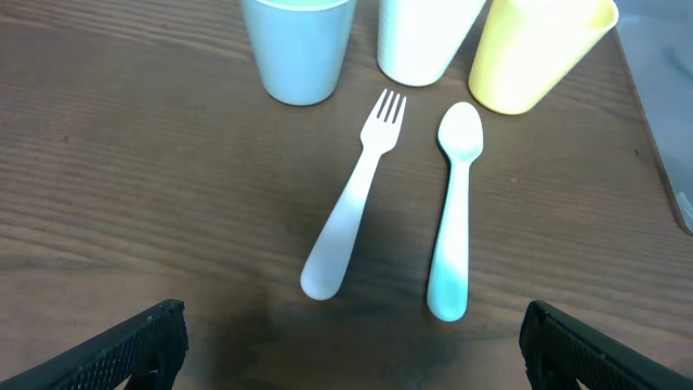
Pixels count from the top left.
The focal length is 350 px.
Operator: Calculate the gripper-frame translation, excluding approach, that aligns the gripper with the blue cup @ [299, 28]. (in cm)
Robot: 2.7 cm to the left; 7.0 cm up
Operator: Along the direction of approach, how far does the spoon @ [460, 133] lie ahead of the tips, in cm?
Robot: 17.7 cm
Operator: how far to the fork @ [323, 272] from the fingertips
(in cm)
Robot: 10.0 cm
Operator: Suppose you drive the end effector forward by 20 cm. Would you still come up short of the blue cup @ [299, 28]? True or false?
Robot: False
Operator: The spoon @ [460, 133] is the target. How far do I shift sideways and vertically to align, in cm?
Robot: 8.1 cm to the right; 0.1 cm up
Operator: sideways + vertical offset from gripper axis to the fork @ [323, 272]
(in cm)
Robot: 1.3 cm to the left; 5.1 cm down
